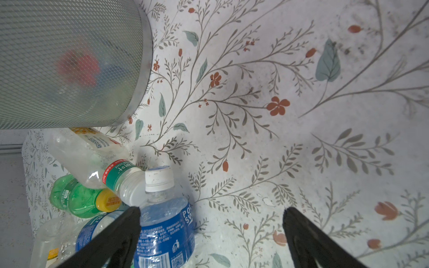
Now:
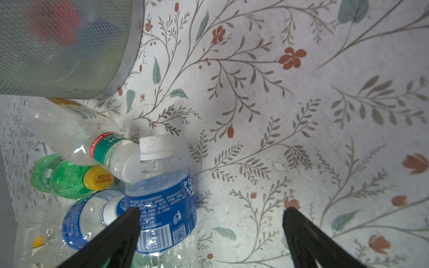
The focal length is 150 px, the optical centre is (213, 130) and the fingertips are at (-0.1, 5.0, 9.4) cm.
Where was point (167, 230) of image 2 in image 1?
[166, 258]
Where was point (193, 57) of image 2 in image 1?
[194, 97]
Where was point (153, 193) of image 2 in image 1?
[155, 224]
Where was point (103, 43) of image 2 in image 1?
[116, 85]
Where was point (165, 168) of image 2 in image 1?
[166, 199]
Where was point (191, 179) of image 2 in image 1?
[190, 208]
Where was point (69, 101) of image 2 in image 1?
[86, 129]
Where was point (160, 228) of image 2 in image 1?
[160, 256]
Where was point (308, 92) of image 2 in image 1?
[292, 137]
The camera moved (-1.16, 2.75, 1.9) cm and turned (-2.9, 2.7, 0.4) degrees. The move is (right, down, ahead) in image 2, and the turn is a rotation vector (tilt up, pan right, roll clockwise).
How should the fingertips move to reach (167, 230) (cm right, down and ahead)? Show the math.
Same point in image 1: (166, 258)
Lens distortion: small, but non-square pixels can throw off triangulation
Estimated depth ~ 12.5 cm
Right of the camera ~ -3.8 cm
Down from the camera ~ 7.8 cm
From the fingertips = (right, down, depth) - fingertips = (-3.8, 7.8, 12.5) - (-0.1, 5.0, 9.4) = (-3.7, 2.8, 3.1) cm
Between the fingers? no
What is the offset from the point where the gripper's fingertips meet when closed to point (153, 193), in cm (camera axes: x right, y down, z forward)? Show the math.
Same point in image 1: (155, 224)
Lens distortion: small, but non-square pixels can throw off triangulation
Estimated depth ~ 12.4 cm
Right of the camera ~ -4.9 cm
Down from the camera ~ 4.9 cm
From the fingertips = (right, down, depth) - fingertips = (-4.9, 4.9, 12.4) - (-0.1, 5.0, 9.4) = (-4.8, -0.1, 3.0) cm
Between the fingers? no
